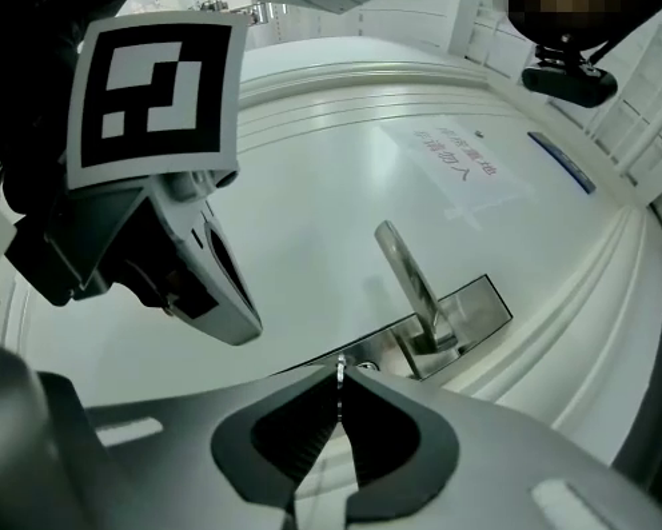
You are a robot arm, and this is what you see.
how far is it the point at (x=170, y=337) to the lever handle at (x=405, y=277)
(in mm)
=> approximately 298 mm
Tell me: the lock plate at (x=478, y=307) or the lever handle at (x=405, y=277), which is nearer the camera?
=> the lever handle
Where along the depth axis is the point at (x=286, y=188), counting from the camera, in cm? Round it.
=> approximately 33 cm
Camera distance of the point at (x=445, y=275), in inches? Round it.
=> approximately 9 in
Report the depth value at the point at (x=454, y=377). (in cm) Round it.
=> approximately 17 cm
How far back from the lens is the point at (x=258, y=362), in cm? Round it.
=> approximately 21 cm
